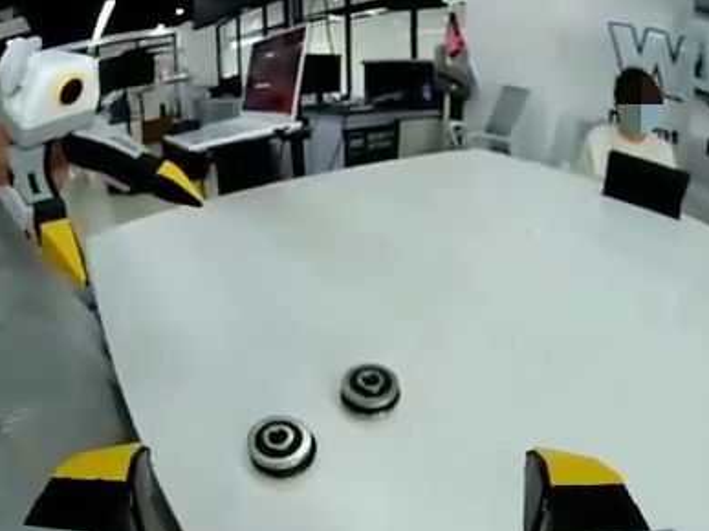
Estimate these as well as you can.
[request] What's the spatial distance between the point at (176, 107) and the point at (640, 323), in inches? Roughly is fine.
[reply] 175in
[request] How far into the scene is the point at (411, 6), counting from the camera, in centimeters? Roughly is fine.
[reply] 303cm
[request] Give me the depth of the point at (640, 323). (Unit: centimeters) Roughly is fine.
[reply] 36cm
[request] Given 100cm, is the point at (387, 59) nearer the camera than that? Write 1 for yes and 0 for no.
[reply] 0
